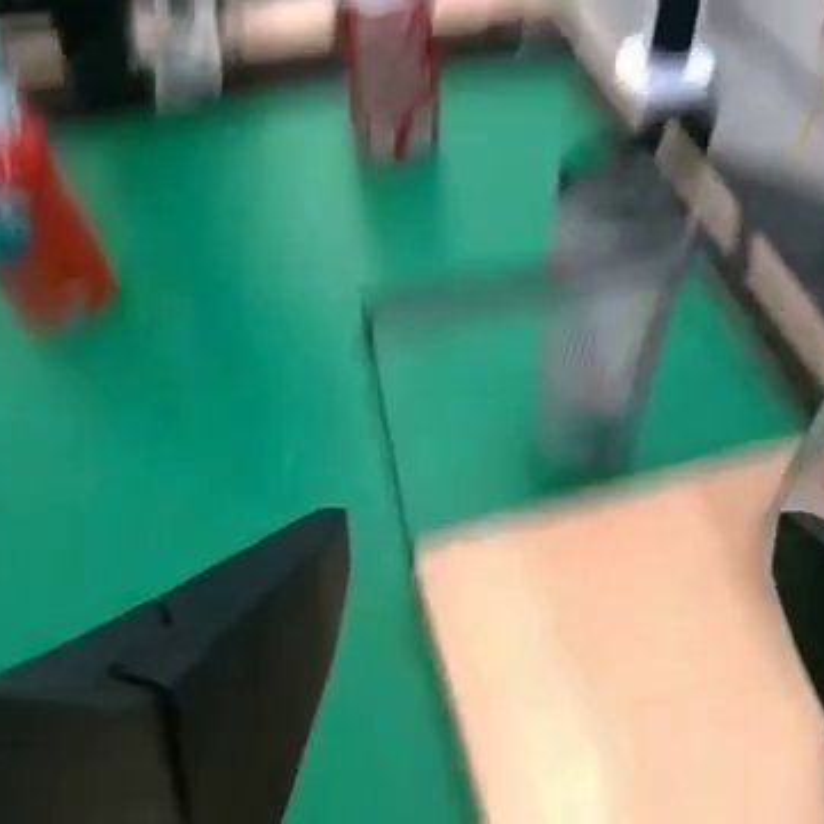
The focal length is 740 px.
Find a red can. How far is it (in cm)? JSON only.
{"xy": [383, 90], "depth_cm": 49.3}
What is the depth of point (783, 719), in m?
0.254
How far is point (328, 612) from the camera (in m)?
0.095
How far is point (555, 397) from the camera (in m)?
0.348
